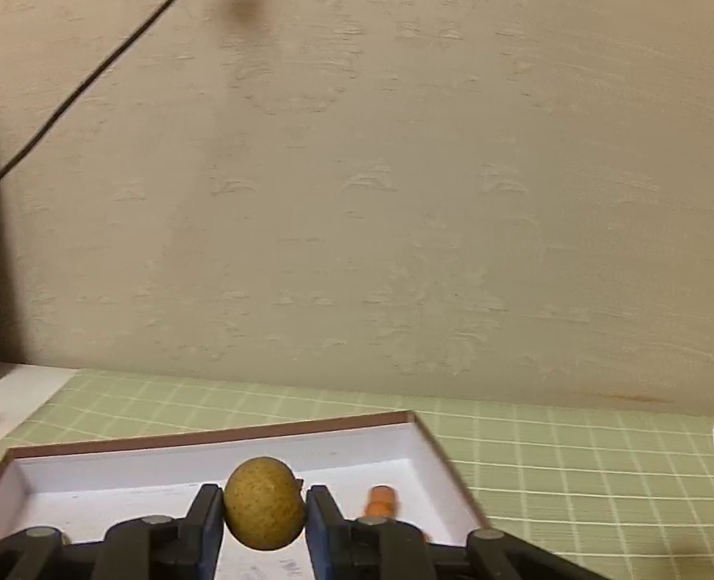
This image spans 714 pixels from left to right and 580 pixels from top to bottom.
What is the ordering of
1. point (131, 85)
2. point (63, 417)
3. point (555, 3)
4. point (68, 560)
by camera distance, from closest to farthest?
point (68, 560), point (555, 3), point (63, 417), point (131, 85)

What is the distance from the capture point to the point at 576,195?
0.477 metres

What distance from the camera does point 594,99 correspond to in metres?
0.450

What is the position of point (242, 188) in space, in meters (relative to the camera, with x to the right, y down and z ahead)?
(-0.112, -0.103, 0.527)

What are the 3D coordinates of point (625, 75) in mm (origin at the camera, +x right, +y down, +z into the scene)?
(261, -209, 437)

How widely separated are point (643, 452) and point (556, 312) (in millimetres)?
160

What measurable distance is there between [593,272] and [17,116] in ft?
2.186

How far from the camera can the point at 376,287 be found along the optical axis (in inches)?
21.00

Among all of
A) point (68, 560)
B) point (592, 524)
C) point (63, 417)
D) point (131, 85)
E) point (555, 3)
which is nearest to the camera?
point (68, 560)

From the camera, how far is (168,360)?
592 mm

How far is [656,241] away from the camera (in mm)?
473

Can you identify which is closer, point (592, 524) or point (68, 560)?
point (68, 560)

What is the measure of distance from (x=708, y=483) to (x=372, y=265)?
38.0 cm

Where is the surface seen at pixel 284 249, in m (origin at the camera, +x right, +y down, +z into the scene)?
(-0.072, -0.041, 0.537)

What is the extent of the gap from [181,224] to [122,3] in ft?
0.863

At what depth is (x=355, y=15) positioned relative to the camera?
46.4 centimetres

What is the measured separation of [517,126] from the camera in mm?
470

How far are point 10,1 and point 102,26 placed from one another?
0.161 metres

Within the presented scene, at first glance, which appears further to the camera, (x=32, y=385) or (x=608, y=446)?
(x=32, y=385)

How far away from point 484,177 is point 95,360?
0.499 metres

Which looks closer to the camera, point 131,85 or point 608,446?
point 608,446

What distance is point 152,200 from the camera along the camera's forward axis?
0.544 m

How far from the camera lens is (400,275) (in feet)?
1.728
